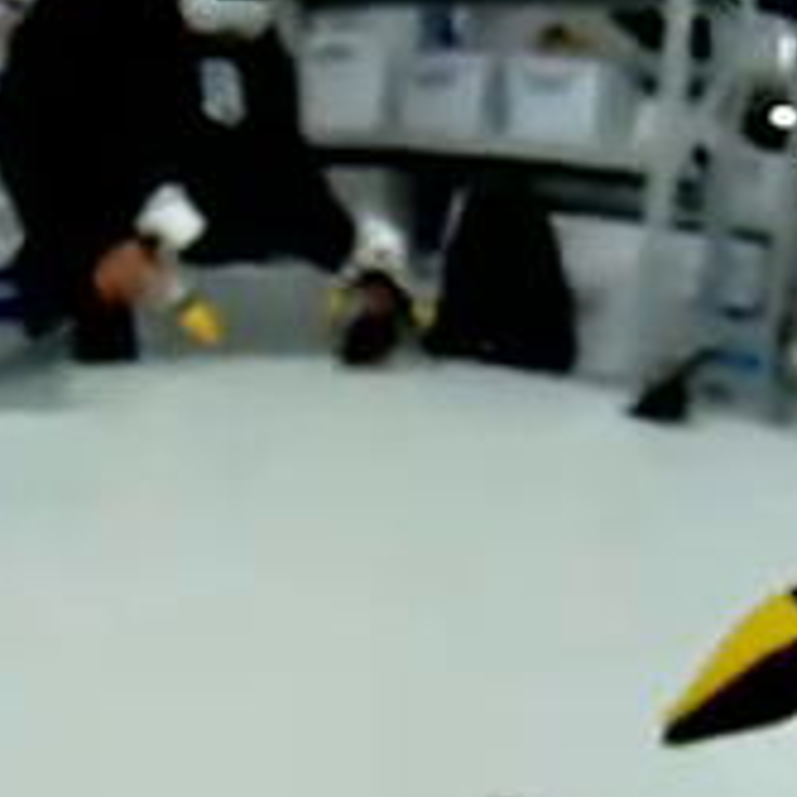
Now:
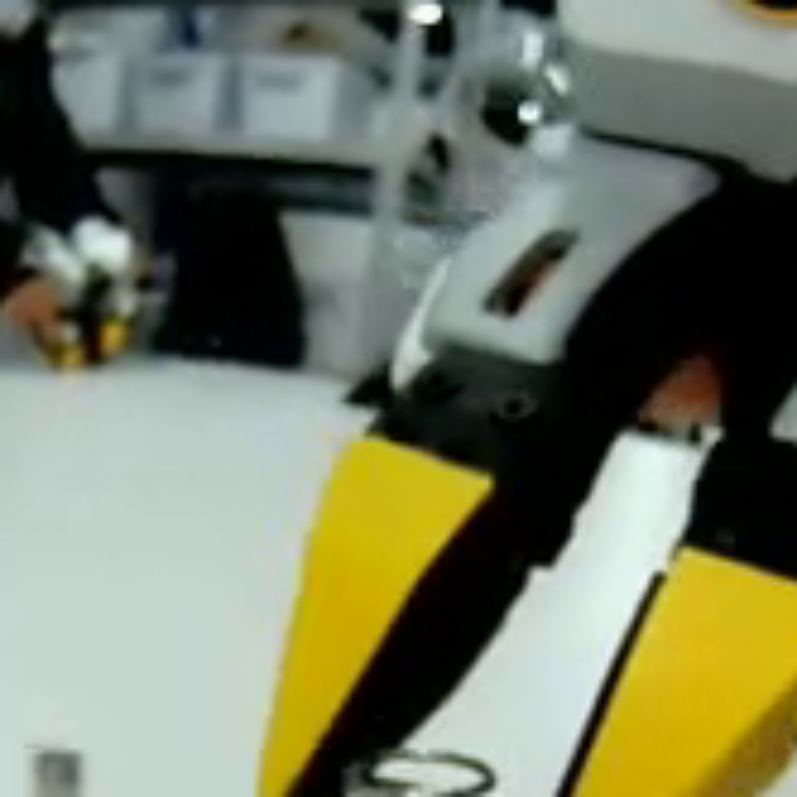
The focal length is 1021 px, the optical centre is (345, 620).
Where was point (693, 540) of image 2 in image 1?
moved
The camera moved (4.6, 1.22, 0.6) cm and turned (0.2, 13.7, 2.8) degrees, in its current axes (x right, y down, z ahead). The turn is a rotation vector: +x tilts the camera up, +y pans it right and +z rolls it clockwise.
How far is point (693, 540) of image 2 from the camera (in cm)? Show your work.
In image 1: it moved, so can't triangulate
Depth by eye ≈ 10.8 cm
